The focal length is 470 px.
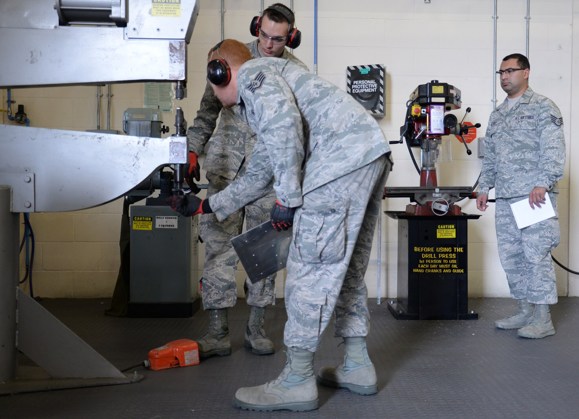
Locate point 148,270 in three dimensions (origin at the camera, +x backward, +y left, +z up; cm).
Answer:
(-303, 90, -39)

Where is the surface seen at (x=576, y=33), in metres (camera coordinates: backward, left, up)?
(-3.71, -2.24, 1.37)

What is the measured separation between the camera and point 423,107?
308 cm

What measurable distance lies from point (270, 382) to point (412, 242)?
1656 millimetres

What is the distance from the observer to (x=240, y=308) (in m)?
3.32

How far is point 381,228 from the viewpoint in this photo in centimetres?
370

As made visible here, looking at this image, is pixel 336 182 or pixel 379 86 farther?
pixel 379 86

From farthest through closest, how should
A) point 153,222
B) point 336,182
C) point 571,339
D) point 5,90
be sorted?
point 5,90
point 153,222
point 571,339
point 336,182

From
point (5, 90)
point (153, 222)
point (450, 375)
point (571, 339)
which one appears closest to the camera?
point (450, 375)

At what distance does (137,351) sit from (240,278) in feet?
4.94

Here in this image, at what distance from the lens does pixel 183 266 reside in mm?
3035

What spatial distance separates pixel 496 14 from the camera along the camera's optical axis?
12.1 ft

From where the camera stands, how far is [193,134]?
7.43ft

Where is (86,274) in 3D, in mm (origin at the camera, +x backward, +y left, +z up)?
(-3645, 1559, -500)

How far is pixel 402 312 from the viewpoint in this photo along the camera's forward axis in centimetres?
303

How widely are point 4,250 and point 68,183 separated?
33 centimetres

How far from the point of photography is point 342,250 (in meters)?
1.54

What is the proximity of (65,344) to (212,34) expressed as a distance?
261 centimetres

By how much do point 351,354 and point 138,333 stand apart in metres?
1.35

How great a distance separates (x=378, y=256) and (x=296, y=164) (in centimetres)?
223

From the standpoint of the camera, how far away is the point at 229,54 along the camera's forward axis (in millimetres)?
1686
